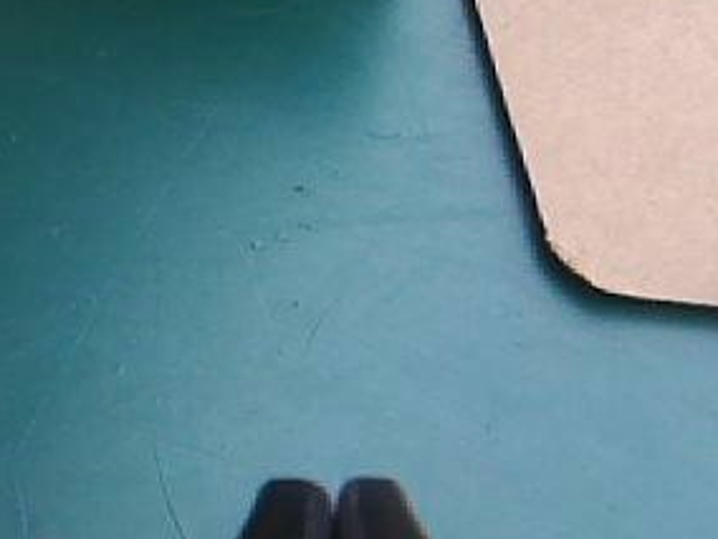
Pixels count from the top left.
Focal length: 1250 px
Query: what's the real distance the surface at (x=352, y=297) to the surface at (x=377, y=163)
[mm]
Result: It comes to 30 millimeters.
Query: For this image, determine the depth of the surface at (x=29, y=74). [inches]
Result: It's about 10.0 inches away.
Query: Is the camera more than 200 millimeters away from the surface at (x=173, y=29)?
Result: Yes
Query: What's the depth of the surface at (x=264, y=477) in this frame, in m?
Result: It's roughly 0.229 meters from the lens.
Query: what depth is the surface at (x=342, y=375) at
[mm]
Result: Maybe 237 millimeters.
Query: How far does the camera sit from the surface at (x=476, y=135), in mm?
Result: The depth is 257 millimeters.
